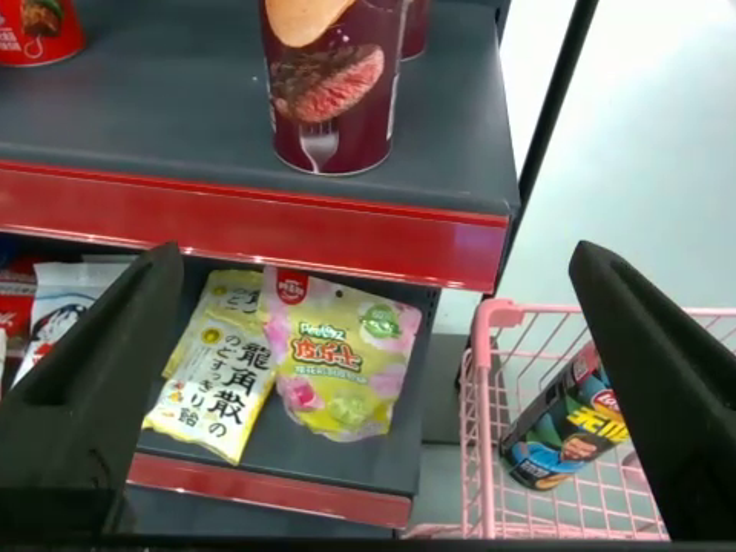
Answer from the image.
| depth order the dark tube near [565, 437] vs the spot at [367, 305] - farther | spot at [367, 305] |
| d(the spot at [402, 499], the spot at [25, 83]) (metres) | 0.527 |
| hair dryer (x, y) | no hair dryer in this image |
